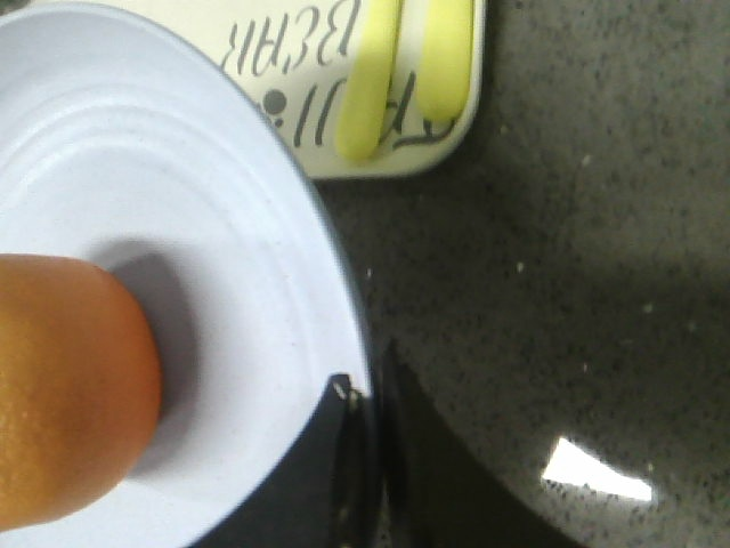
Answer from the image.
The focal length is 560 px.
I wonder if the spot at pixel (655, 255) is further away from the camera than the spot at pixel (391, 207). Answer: no
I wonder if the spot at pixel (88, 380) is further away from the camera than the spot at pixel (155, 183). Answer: no
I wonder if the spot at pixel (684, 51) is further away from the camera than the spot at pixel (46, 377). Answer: yes
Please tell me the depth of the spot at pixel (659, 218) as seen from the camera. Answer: 195mm
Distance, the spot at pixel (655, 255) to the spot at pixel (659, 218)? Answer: 13mm
